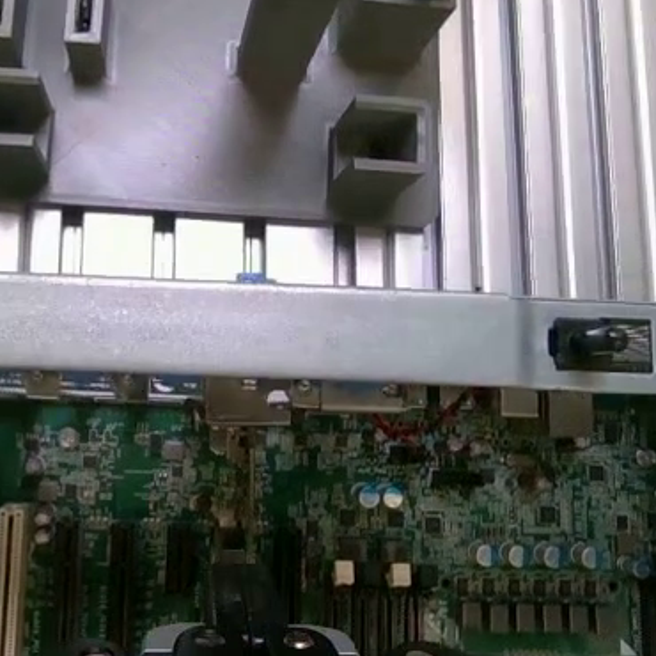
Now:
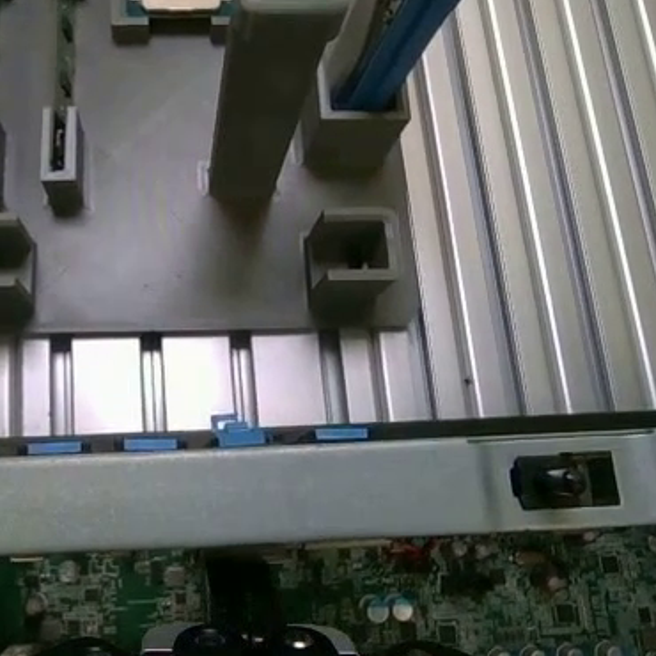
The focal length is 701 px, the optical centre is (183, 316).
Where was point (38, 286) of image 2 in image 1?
[53, 154]
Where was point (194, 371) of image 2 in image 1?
[205, 254]
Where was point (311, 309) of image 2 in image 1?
[330, 201]
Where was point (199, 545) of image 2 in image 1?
[229, 375]
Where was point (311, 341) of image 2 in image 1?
[325, 235]
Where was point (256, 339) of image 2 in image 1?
[270, 229]
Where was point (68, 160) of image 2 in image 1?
[94, 22]
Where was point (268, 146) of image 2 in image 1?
[306, 21]
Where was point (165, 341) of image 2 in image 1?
[179, 222]
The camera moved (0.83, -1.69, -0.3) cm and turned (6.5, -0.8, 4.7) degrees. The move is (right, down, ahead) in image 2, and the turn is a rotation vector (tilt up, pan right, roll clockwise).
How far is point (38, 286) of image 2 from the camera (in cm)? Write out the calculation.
Same point in image 1: (53, 154)
Lens distortion: small
Corrected for the turn = (53, 154) rotated by (-6.5, 0.8, -4.7) degrees = (56, 247)
Shift in y = 247 - 286 = -39 px
Pixels from centre = 247 - 316 = -69 px
Depth = (focal length * move down - pixels from centre * move ahead) / shift = (701 * (-1.69) - (-69) * (-0.3)) / (-39) = (-1184.69 - 20.7) / (-39) = -1205.39 / (-39) = 30.9 cm
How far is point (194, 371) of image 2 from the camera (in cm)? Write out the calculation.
Same point in image 1: (205, 254)
Lens distortion: small
Corrected for the turn = (205, 254) rotated by (-6.5, 0.8, -4.7) degrees = (213, 332)
Shift in y = 332 - 371 = -39 px
Pixels from centre = 332 - 316 = 16 px
Depth = (focal length * move down - pixels from centre * move ahead) / shift = (701 * (-1.69) - 16 * (-0.3)) / (-39) = (-1184.69 - (-4.8)) / (-39) = -1179.89 / (-39) = 30.3 cm
